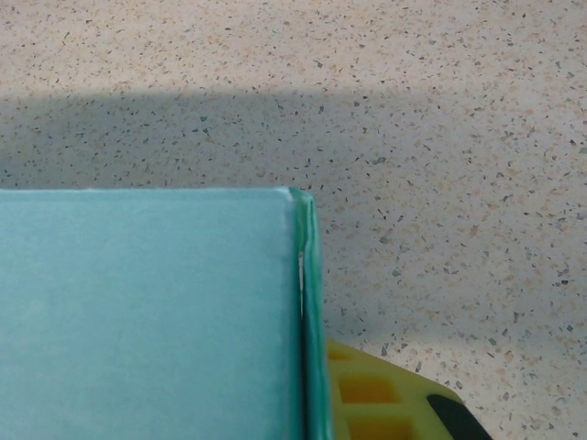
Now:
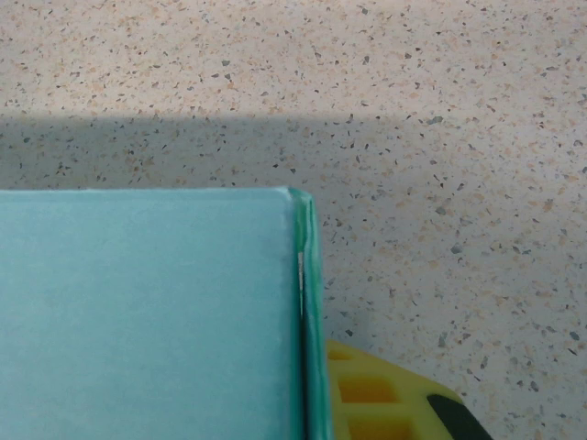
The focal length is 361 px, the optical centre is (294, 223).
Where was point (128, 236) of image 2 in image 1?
moved
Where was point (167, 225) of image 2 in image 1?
moved
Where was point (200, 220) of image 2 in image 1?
moved
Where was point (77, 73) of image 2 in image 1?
[81, 134]
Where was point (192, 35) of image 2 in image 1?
[174, 95]
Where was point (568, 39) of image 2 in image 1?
[492, 82]
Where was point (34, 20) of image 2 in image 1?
[44, 89]
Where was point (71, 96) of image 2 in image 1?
[77, 155]
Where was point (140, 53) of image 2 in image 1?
[132, 113]
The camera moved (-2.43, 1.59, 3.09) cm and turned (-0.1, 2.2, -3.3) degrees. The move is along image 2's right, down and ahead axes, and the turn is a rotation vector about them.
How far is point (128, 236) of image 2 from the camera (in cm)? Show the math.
In image 1: it moved, so can't triangulate
Depth ≈ 6.3 cm
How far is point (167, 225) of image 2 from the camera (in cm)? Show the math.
In image 1: it moved, so can't triangulate
Depth ≈ 6.4 cm
